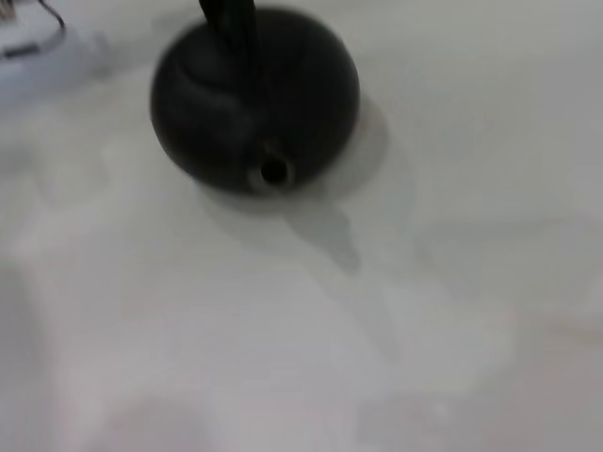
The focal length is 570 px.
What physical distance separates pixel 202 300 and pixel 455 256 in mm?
142

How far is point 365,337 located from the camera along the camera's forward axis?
294 millimetres

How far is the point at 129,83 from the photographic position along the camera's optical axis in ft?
1.411

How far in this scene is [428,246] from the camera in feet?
1.049

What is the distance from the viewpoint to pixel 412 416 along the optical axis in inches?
10.59

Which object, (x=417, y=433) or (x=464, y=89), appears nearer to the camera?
(x=417, y=433)

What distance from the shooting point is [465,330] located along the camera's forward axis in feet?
0.949

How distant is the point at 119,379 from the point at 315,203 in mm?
147

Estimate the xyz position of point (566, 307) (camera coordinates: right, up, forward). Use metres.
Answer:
(0.130, -0.040, 0.289)

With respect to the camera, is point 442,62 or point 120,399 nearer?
point 120,399

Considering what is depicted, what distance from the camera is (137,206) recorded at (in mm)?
363

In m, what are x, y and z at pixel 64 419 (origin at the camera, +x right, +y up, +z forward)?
(-0.123, -0.097, 0.290)

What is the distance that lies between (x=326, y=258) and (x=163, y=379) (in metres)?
0.108

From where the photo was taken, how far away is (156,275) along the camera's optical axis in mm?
332

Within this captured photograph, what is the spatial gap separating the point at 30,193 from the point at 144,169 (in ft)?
0.251

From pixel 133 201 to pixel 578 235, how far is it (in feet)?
0.868

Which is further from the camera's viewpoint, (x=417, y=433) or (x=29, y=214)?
(x=29, y=214)

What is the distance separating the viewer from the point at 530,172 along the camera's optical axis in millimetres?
337

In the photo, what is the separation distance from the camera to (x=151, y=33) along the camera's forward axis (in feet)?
1.513

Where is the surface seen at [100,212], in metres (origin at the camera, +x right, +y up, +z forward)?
(-0.132, 0.010, 0.364)

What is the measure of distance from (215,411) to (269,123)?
0.480ft
